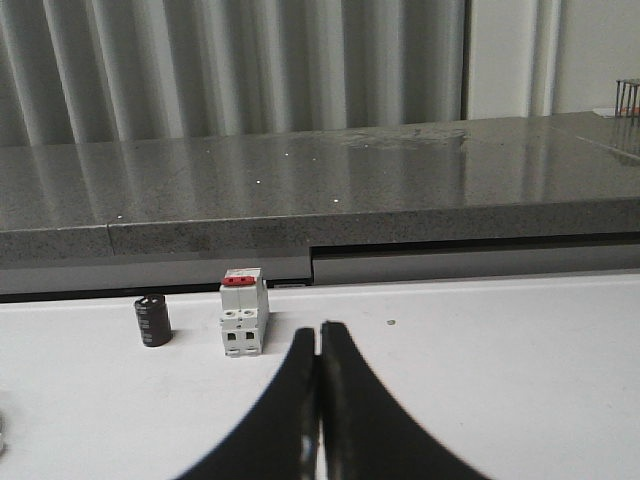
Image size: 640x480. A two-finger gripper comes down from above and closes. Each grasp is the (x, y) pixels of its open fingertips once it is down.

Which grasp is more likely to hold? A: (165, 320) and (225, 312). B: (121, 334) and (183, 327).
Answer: B

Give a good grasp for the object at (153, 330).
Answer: [[127, 343], [183, 311]]

